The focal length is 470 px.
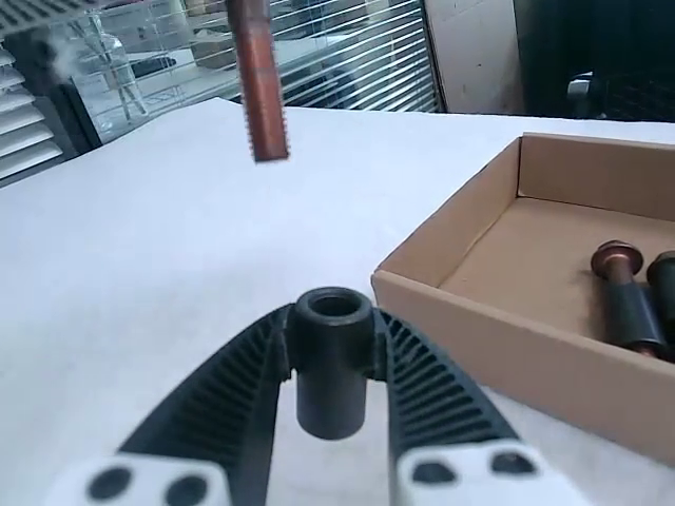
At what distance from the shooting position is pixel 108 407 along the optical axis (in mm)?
220

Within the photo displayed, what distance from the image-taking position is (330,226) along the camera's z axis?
12.96 inches

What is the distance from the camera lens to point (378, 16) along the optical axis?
0.908 m

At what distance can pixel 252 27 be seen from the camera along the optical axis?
10.2 cm

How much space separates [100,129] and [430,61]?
25.22 inches

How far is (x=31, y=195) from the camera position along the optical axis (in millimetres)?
500

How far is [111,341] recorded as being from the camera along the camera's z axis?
0.263 m

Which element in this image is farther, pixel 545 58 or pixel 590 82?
pixel 545 58

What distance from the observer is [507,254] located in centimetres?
25.6

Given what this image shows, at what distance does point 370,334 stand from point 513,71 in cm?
124.3

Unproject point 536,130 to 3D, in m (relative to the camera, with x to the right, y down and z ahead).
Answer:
(0.157, -0.103, 0.399)

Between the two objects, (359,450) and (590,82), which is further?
(590,82)

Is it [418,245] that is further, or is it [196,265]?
[196,265]

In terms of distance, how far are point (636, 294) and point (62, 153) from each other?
70.1 centimetres

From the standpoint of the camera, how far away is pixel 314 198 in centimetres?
37.1

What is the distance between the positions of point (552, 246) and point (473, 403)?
18.5 cm

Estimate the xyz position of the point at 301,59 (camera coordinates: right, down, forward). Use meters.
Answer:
(-0.083, -0.345, 0.847)

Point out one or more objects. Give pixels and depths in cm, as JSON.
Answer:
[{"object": "black sleeve", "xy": [332, 362], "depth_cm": 11.7}]
